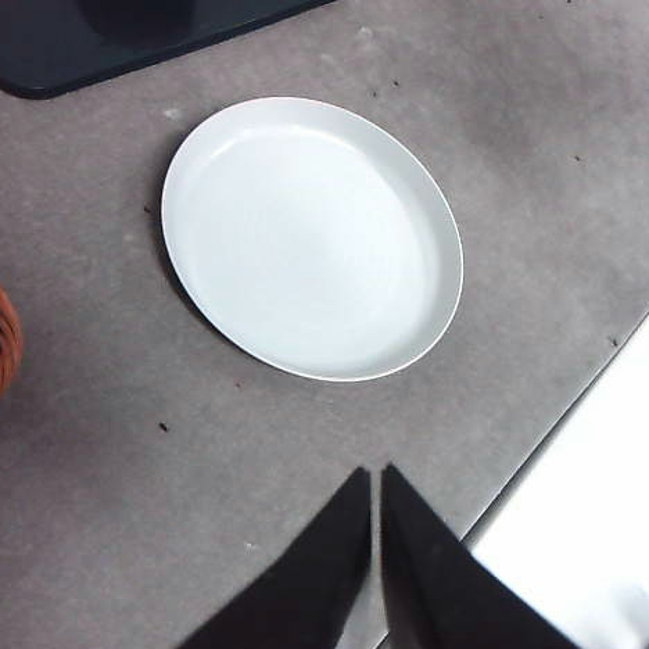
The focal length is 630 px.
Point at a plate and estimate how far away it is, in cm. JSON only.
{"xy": [312, 236], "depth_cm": 38.6}
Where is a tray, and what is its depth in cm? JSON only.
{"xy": [49, 47], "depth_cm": 35.4}
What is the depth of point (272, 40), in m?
0.433
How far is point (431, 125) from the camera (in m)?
0.469
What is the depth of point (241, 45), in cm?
42.1
